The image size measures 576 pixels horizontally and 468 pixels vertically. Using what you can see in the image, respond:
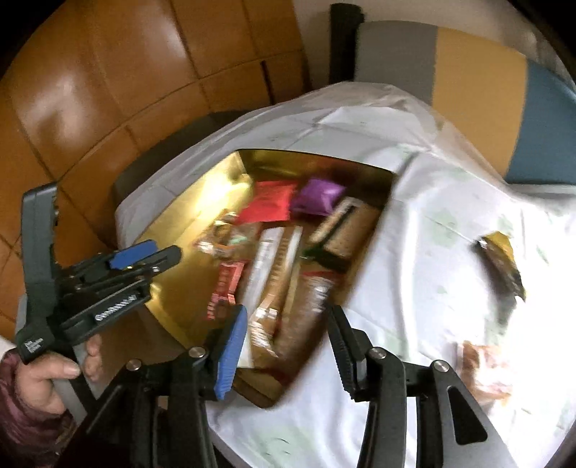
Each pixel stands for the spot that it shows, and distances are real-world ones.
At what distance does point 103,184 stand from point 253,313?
0.93 meters

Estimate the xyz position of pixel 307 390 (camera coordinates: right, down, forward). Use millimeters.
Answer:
(19, 122, 166)

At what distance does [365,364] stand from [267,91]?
53.26 inches

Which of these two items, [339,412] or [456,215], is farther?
[456,215]

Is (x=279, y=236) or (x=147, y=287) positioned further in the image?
(x=279, y=236)

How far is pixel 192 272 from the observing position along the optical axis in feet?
0.89

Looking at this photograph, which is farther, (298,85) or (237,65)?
(298,85)

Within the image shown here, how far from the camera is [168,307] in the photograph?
0.25m

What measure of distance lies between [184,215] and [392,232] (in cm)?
30.0

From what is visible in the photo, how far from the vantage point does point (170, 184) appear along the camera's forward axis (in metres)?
0.44

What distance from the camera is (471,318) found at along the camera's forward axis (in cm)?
16.8

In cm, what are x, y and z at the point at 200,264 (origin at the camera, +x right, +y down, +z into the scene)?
(-11.3, 1.7, 27.7)

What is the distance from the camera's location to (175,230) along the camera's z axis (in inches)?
12.31

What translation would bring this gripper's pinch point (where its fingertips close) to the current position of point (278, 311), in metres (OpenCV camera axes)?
(-0.008, 0.016, 0.061)

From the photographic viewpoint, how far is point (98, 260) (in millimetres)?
157

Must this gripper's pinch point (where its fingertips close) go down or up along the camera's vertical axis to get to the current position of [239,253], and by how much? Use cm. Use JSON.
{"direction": "up", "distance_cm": 3.4}

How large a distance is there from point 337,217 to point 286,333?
0.14 m

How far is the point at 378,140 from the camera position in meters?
0.37

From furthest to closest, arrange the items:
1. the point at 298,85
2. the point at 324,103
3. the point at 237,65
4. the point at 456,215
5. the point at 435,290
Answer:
the point at 298,85
the point at 237,65
the point at 324,103
the point at 456,215
the point at 435,290

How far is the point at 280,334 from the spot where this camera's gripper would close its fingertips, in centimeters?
5.9

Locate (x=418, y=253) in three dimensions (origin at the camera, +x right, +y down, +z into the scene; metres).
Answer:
(0.154, 0.003, 0.225)

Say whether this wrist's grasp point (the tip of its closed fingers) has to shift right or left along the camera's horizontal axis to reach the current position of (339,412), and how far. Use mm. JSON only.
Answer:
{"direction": "right", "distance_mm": 44}

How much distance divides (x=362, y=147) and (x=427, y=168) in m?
0.13

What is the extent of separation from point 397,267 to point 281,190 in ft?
0.56

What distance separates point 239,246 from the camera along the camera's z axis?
0.808 feet

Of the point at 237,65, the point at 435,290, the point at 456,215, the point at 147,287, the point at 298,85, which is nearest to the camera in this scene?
the point at 147,287

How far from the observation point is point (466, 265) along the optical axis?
20.2cm
